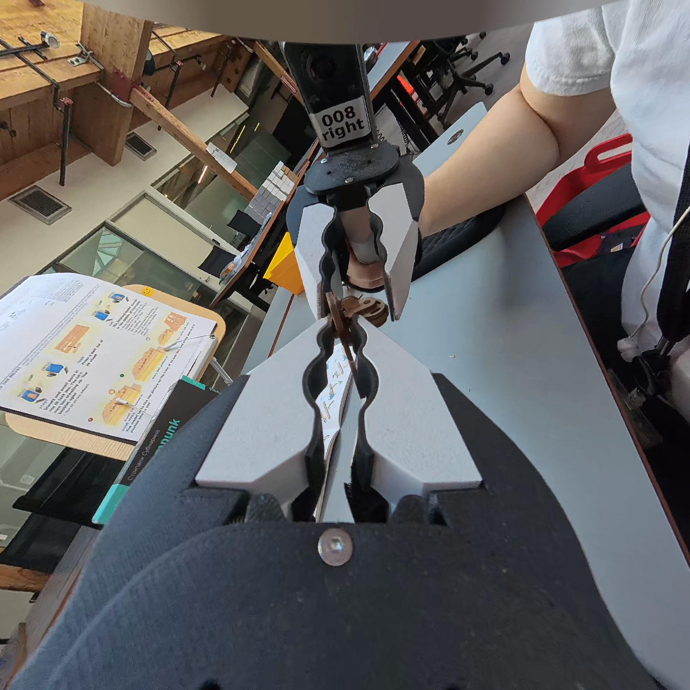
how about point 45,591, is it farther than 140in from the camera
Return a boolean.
false
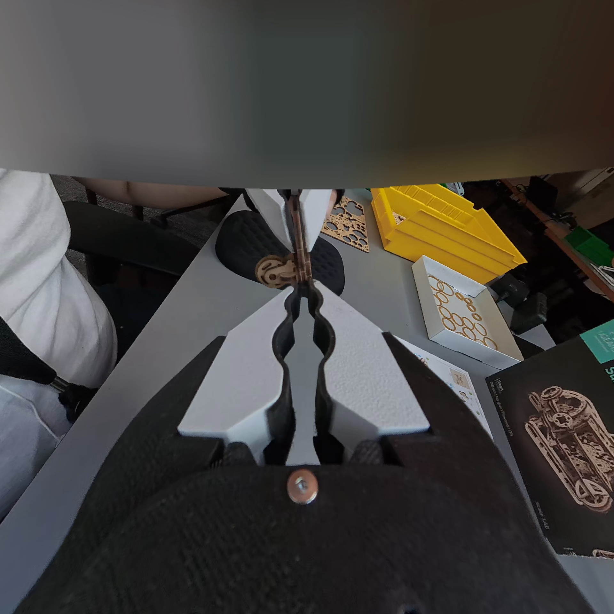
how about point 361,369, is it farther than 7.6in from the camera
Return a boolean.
false
